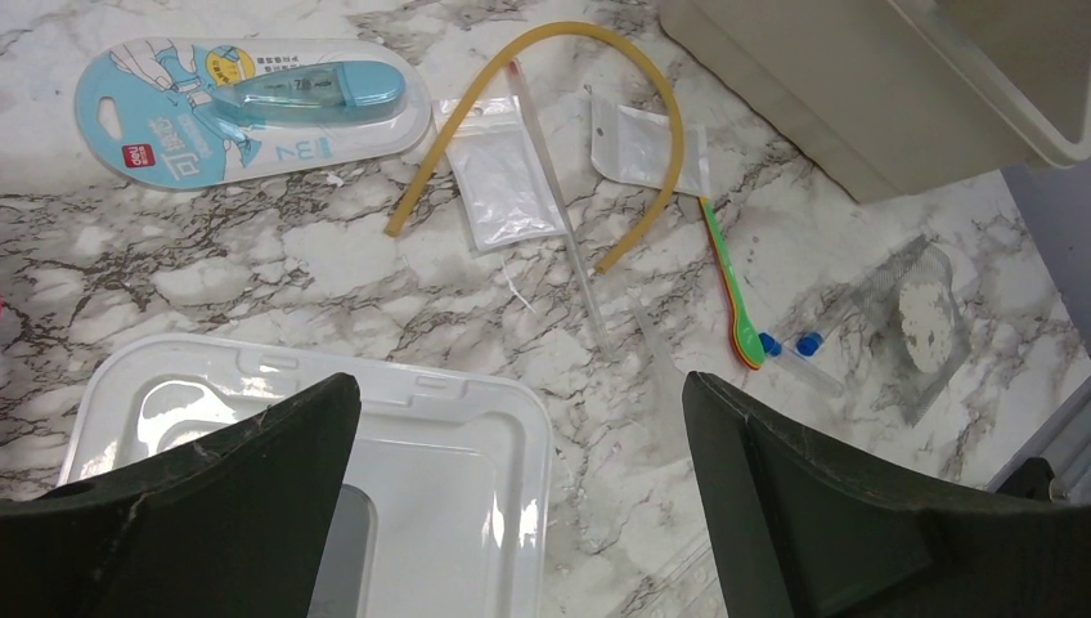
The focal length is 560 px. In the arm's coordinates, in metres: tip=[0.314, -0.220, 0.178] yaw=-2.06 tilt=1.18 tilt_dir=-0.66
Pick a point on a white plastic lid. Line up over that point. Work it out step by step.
White plastic lid: at (425, 439)
Spot straight below the gripper: (419, 426)
Error right in the image ≈ 0.003 m
Error up in the image ≈ -0.006 m
Image right, in the arm's axes = (cos(yaw), sin(yaw)) = (cos(-2.06), sin(-2.06)) = (-0.470, -0.883)
Image up, in the arm's axes = (-sin(yaw), cos(yaw)) = (0.883, -0.470)
Move = error right * image right + error up * image up = 0.003 * (-0.470, -0.883) + (-0.006) * (0.883, -0.470) = (-0.007, 0.000) m
Target = tip + move = (0.314, -0.220) + (-0.007, 0.000) = (0.307, -0.220) m
Distance to move = sqrt((-0.007)^2 + 0.000^2) = 0.007 m
Lined up to begin with (within 0.02 m)? 0.007 < 0.02, so yes
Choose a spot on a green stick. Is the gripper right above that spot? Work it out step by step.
Green stick: at (746, 337)
Spot straight below the gripper: (419, 426)
Error right in the image ≈ 0.222 m
Error up in the image ≈ 0.067 m
Image right, in the arm's axes = (cos(yaw), sin(yaw)) = (cos(-2.06), sin(-2.06)) = (-0.470, -0.883)
Image up, in the arm's axes = (-sin(yaw), cos(yaw)) = (0.883, -0.470)
Move = error right * image right + error up * image up = 0.222 * (-0.470, -0.883) + 0.067 * (0.883, -0.470) = (-0.045, -0.228) m
Target = tip + move = (0.314, -0.220) + (-0.045, -0.228) = (0.269, -0.448) m
Distance to move = sqrt((-0.045)^2 + (-0.228)^2) = 0.232 m
Lined up (within 0.02 m)? 0.232 >= 0.02, so no
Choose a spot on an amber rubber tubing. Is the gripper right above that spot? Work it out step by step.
Amber rubber tubing: at (670, 115)
Spot straight below the gripper: (419, 426)
Error right in the image ≈ 0.162 m
Error up in the image ≈ 0.221 m
Image right, in the arm's axes = (cos(yaw), sin(yaw)) = (cos(-2.06), sin(-2.06)) = (-0.470, -0.883)
Image up, in the arm's axes = (-sin(yaw), cos(yaw)) = (0.883, -0.470)
Move = error right * image right + error up * image up = 0.162 * (-0.470, -0.883) + 0.221 * (0.883, -0.470) = (0.119, -0.247) m
Target = tip + move = (0.314, -0.220) + (0.119, -0.247) = (0.433, -0.467) m
Distance to move = sqrt(0.119^2 + (-0.247)^2) = 0.274 m
Lined up (within 0.02 m)? 0.274 >= 0.02, so no
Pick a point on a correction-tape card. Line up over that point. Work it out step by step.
Correction-tape card: at (246, 104)
Spot straight below the gripper: (419, 426)
Error right in the image ≈ -0.097 m
Error up in the image ≈ 0.155 m
Image right, in the arm's axes = (cos(yaw), sin(yaw)) = (cos(-2.06), sin(-2.06)) = (-0.470, -0.883)
Image up, in the arm's axes = (-sin(yaw), cos(yaw)) = (0.883, -0.470)
Move = error right * image right + error up * image up = -0.097 * (-0.470, -0.883) + 0.155 * (0.883, -0.470) = (0.182, 0.013) m
Target = tip + move = (0.314, -0.220) + (0.182, 0.013) = (0.496, -0.207) m
Distance to move = sqrt(0.182^2 + 0.013^2) = 0.182 m
Lined up to begin with (within 0.02 m)? 0.182 >= 0.02, so no
